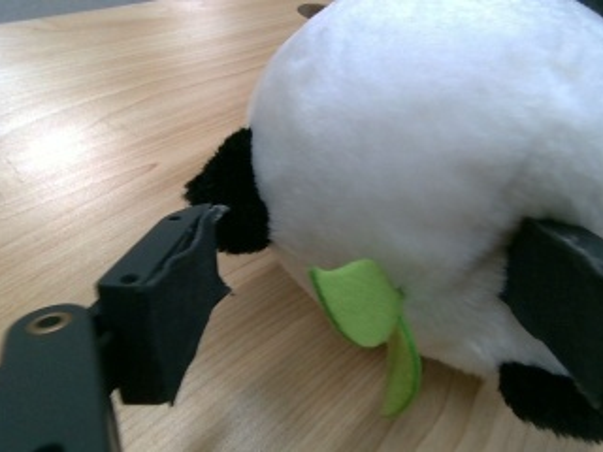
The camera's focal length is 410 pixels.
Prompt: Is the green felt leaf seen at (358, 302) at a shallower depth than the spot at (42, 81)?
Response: Yes

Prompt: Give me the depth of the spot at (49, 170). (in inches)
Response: 7.6 in

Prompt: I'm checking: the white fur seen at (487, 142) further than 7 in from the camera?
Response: No

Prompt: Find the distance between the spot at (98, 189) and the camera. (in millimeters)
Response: 189 mm

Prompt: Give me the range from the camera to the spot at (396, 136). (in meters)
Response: 0.098 m

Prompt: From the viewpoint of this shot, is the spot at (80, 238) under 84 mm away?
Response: No

